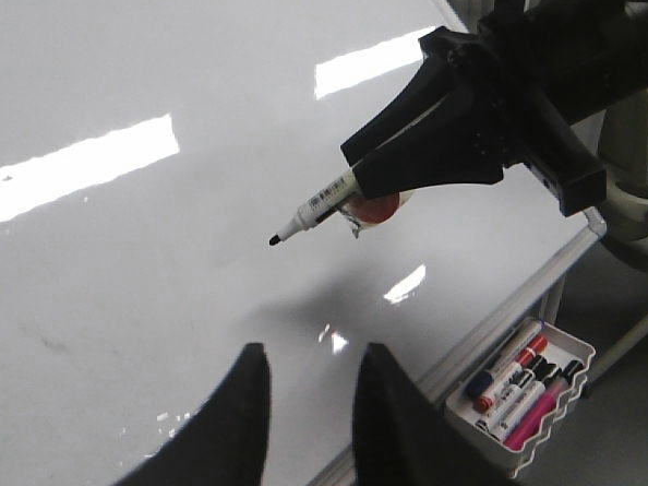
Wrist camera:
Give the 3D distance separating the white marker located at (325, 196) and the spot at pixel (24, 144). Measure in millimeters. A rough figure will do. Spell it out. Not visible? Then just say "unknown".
One hundred seventy-nine millimetres.
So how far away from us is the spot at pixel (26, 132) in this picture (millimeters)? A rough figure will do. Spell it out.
Three hundred twelve millimetres.
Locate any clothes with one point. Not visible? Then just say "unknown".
unknown
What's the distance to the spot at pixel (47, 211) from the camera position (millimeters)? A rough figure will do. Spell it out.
Three hundred four millimetres.
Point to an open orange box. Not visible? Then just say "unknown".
unknown
